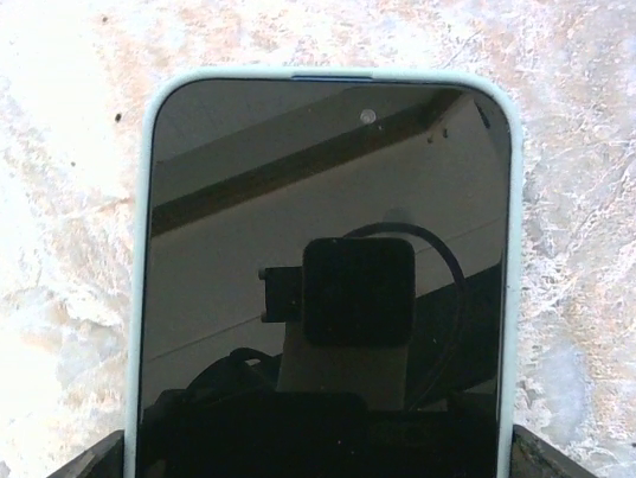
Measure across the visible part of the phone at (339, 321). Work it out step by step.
Physical size ~ 7.6 cm
Edge pixels: (133, 315), (514, 327)
Size in the image = sqrt((514 - 133)**2 + (327 - 315)**2) = 381 px
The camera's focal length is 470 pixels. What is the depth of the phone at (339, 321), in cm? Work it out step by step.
Distance from the camera = focal length * physical size / size in the image = 470 * 7.6 / 381 = 9.4 cm
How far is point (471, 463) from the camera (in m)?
0.09
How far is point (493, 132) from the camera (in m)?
0.09
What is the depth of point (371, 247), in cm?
9.3
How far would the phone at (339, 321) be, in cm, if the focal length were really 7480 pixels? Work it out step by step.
Distance from the camera = focal length * physical size / size in the image = 7480 * 7.6 / 381 = 149.2 cm
